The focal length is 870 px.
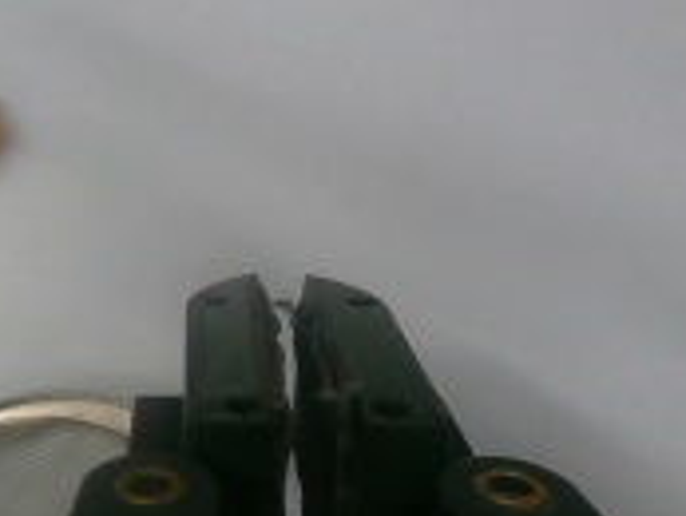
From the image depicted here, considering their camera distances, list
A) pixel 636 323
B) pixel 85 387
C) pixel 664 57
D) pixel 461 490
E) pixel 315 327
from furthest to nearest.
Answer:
pixel 664 57
pixel 636 323
pixel 85 387
pixel 315 327
pixel 461 490

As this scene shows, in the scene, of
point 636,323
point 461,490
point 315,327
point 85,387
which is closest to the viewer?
point 461,490

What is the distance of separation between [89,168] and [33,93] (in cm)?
2.3

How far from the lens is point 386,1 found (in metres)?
0.201

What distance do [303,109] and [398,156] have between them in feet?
0.074

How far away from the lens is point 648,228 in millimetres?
186

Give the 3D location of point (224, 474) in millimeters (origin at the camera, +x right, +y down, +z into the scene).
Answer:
(-11, 20, 77)

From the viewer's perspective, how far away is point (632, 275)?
0.181m

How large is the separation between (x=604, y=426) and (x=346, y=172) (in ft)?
0.228

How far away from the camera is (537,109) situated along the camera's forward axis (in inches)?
7.65

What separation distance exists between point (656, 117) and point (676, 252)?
31 mm

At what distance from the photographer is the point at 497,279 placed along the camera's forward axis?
0.581 ft

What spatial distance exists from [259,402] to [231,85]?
11.9 centimetres

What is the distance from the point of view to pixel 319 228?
17.7 centimetres

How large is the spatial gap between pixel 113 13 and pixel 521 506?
0.155m

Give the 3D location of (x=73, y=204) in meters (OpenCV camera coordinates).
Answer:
(-0.055, -0.011, 0.171)

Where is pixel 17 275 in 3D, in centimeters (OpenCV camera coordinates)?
(-6.5, 0.3, 16.4)

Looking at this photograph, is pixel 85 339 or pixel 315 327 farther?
pixel 85 339

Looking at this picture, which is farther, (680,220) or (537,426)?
(680,220)

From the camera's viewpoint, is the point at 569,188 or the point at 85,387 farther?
the point at 569,188

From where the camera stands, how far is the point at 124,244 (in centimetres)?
17.0

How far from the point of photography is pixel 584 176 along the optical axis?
189 millimetres

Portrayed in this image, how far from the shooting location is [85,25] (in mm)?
189
